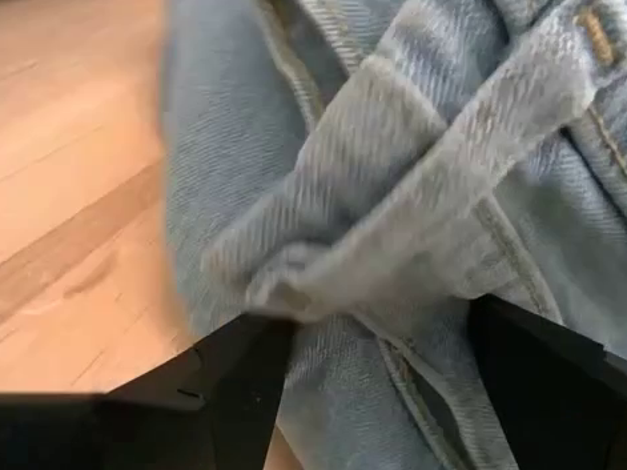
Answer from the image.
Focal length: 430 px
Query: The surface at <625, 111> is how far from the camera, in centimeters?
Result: Roughly 8.1 cm.
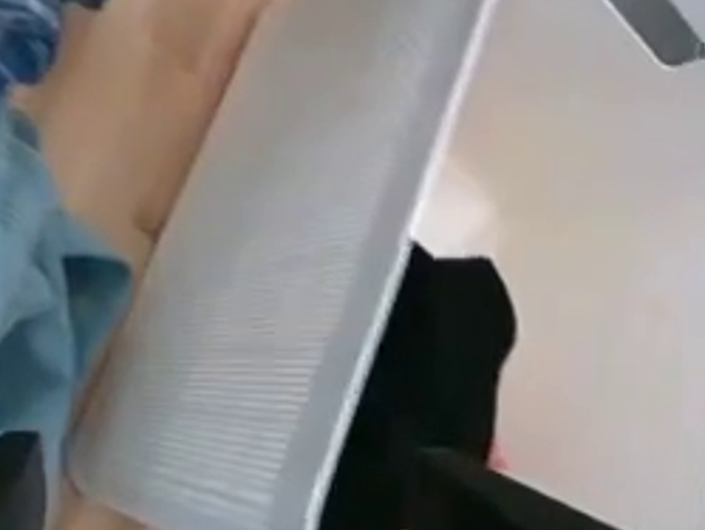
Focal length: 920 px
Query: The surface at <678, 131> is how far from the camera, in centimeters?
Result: Roughly 62.8 cm.
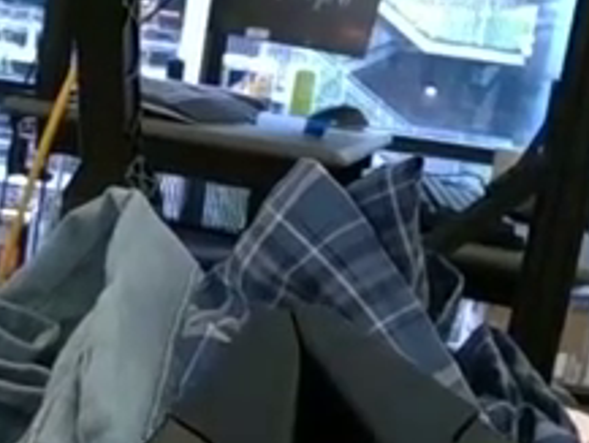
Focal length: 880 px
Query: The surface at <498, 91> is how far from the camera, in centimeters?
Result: Roughly 329.0 cm.
